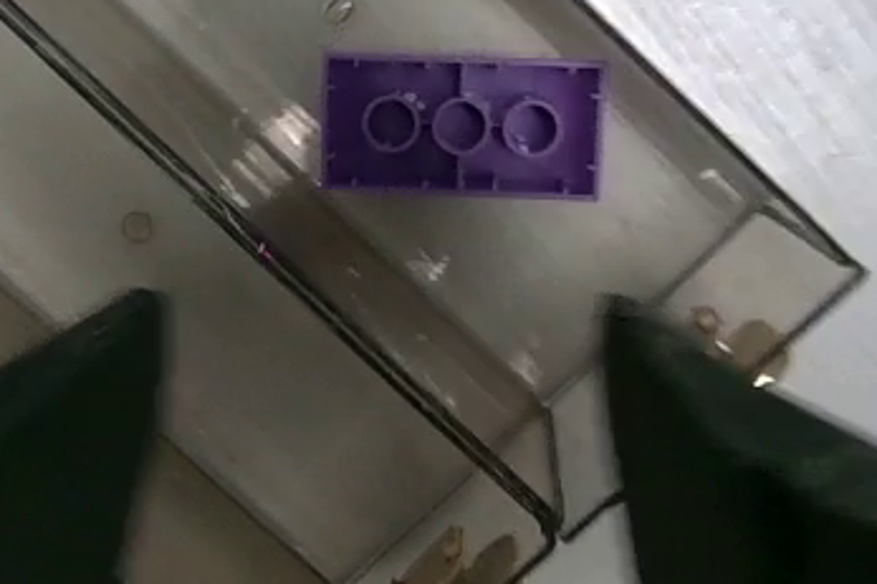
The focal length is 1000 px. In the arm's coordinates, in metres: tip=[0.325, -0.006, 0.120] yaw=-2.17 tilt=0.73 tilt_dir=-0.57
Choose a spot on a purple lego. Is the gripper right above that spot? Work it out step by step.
Purple lego: at (509, 127)
Where the gripper would land: (404, 202)
Gap right in the picture ≈ 0.025 m
Gap up in the picture ≈ 0.022 m
Picture right, in the arm's axes = (cos(yaw), sin(yaw)) = (cos(-2.17), sin(-2.17)) = (-0.564, -0.826)
Picture up, in the arm's axes = (-sin(yaw), cos(yaw)) = (0.826, -0.564)
Move = gap right × picture right + gap up × picture up = 0.025 × (-0.564, -0.826) + 0.022 × (0.826, -0.564) = (0.004, -0.033) m
Target = tip + move = (0.325, -0.006) + (0.004, -0.033) = (0.329, -0.039) m
Distance to move = √(0.004² + (-0.033)²) = 0.033 m
Lined up (within 0.02 m)? 0.033 ≥ 0.02, so no
